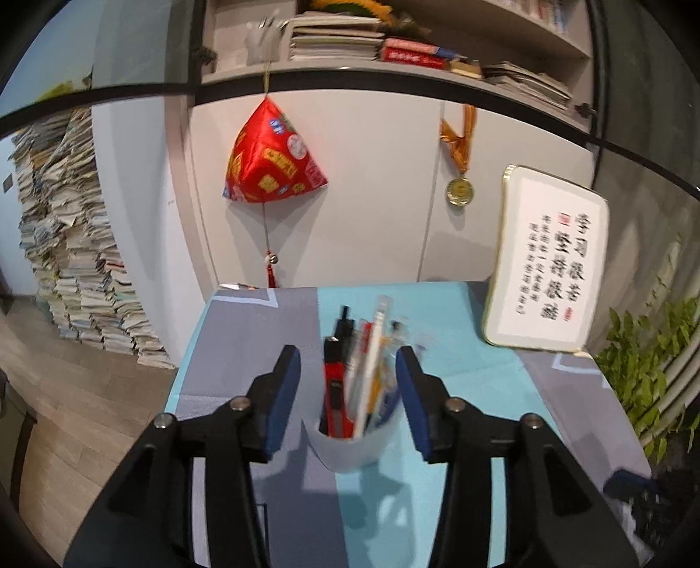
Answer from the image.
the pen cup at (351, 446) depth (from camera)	5.8 inches
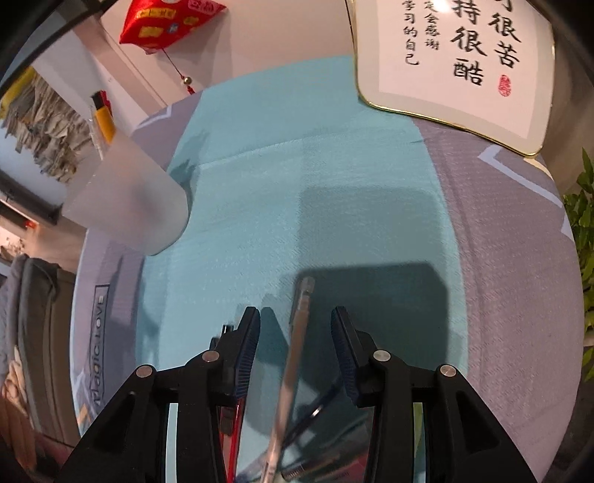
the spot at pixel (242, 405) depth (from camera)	4.6 inches
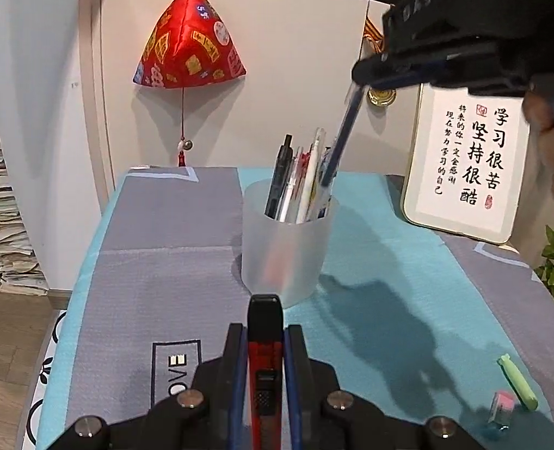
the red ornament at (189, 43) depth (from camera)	17.0 inches
